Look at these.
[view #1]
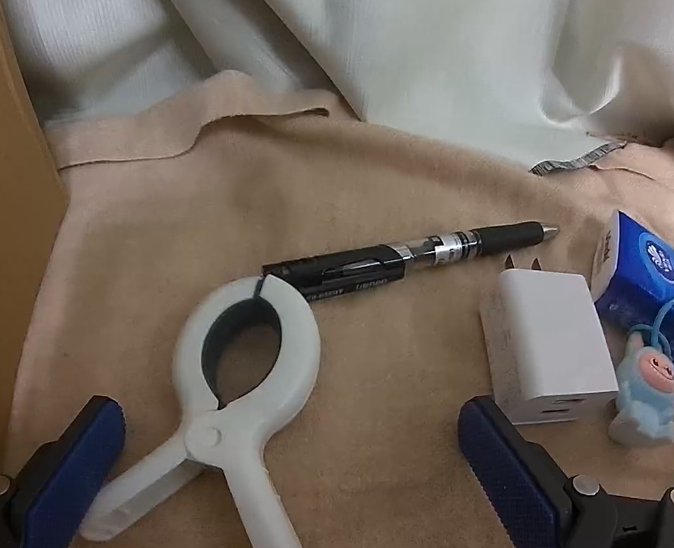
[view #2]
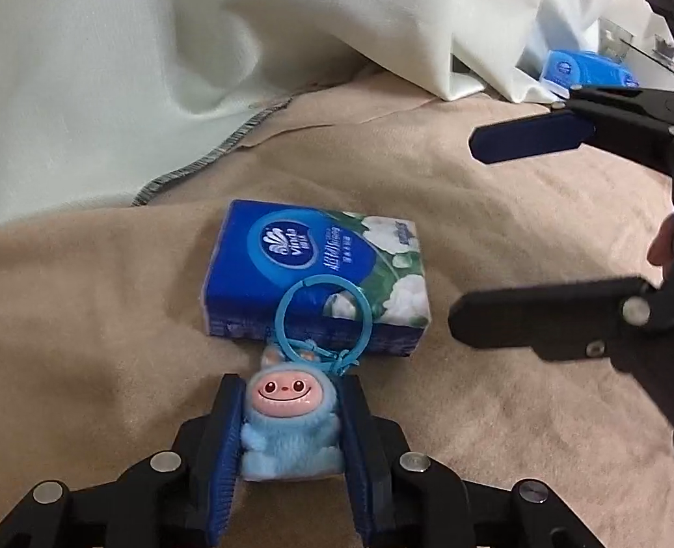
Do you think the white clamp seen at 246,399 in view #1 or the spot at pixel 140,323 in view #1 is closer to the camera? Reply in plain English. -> The white clamp seen at 246,399 in view #1 is in front.
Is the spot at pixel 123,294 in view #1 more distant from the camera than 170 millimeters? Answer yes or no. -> No.
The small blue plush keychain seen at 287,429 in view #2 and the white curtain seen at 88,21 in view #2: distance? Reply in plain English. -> They're about 192 millimeters apart.
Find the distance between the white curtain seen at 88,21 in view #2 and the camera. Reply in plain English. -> That's 131 millimeters.
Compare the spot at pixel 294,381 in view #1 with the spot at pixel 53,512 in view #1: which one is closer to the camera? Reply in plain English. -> I'd say the spot at pixel 53,512 in view #1.
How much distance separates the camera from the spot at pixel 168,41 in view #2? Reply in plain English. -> The spot at pixel 168,41 in view #2 sits about 176 millimeters away.
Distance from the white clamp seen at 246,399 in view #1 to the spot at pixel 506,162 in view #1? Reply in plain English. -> Looks like 165 millimeters.
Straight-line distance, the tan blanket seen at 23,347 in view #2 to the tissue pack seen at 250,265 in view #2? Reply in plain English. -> They're about 86 millimeters apart.
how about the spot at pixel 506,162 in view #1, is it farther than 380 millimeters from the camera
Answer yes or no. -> No.
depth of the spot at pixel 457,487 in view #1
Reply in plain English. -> Looks like 100 millimeters.
